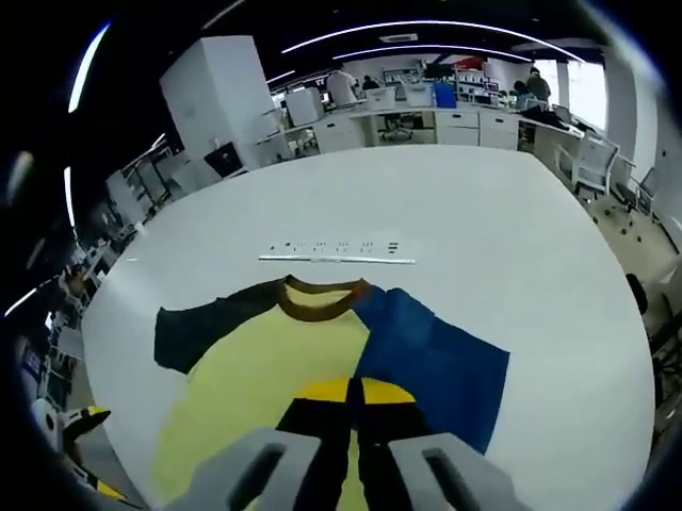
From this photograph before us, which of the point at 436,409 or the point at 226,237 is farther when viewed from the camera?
the point at 226,237

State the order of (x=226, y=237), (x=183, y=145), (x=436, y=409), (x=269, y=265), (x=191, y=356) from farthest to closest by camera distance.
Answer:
(x=183, y=145) → (x=226, y=237) → (x=269, y=265) → (x=191, y=356) → (x=436, y=409)

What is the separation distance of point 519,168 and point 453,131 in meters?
1.44

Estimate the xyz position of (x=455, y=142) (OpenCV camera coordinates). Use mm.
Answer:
(913, -1160, 1582)

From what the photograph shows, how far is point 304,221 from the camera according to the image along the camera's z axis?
1.525ft

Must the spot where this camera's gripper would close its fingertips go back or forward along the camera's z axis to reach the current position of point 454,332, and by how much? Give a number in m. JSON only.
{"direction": "forward", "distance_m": 0.093}

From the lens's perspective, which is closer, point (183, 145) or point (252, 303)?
point (252, 303)

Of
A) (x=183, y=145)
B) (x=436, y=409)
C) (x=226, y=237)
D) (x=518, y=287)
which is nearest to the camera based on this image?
(x=436, y=409)

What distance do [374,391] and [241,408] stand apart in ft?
0.70

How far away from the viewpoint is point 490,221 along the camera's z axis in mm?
345

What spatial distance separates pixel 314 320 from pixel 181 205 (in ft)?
4.24

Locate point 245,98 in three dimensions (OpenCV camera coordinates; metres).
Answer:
(-1.291, -2.128, 1.873)

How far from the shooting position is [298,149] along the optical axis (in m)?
2.49

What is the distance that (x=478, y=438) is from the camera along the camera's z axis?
0.13m

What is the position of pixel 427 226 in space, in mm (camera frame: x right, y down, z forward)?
(132, -82, 371)

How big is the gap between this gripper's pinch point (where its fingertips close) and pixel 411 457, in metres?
0.08

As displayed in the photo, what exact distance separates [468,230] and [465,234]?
0.01m

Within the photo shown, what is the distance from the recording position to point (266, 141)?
7.257 ft

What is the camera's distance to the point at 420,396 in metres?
0.16

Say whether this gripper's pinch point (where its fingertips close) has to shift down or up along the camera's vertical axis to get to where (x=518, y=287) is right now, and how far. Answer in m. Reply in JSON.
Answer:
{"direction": "up", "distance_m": 0.035}

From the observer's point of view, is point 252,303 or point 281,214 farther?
point 281,214

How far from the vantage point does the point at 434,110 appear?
1.43m

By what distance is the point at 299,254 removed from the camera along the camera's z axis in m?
0.39

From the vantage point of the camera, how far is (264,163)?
2.35 metres

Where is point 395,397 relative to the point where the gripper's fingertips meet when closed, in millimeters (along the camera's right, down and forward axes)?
(8, -2, -42)

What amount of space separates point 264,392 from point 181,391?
17.0 centimetres

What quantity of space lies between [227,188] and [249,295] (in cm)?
79.1
